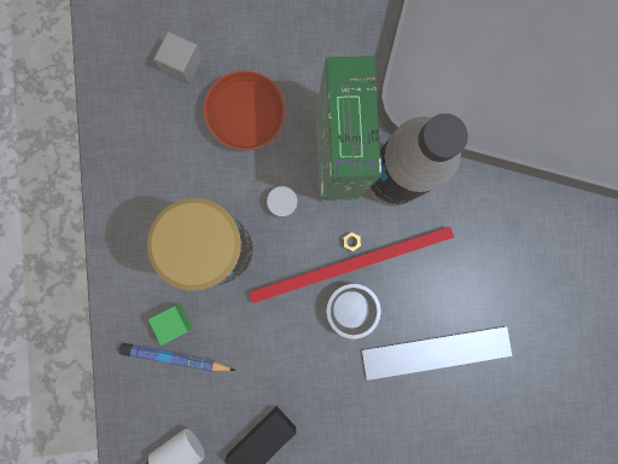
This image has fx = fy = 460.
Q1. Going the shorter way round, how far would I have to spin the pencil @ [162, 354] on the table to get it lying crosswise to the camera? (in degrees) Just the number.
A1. 11

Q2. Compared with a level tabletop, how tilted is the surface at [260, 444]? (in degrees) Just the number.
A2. 0

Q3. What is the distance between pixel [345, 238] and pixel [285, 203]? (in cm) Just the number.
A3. 6.7

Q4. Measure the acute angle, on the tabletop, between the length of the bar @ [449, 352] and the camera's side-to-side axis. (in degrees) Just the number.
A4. 9

